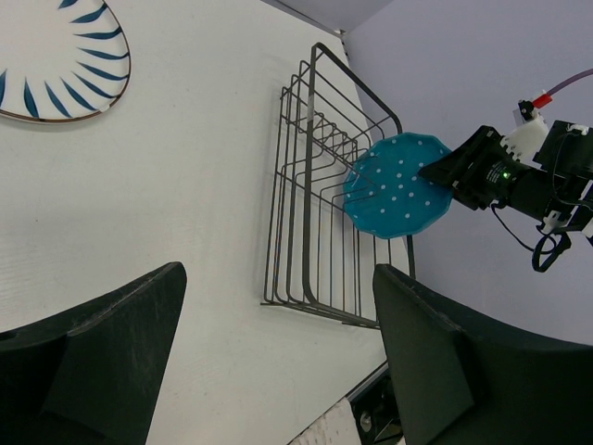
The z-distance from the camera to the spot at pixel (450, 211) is 81.3 cm.
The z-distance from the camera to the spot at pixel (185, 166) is 45.1 cm.
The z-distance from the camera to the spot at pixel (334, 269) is 60.4 cm.
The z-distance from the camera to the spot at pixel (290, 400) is 47.1 cm.
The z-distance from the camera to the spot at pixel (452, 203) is 80.7 cm.
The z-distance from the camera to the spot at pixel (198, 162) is 46.6 cm.
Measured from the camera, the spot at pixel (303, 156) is 63.0 cm away.
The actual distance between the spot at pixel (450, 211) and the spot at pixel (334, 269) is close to 37.0 cm.
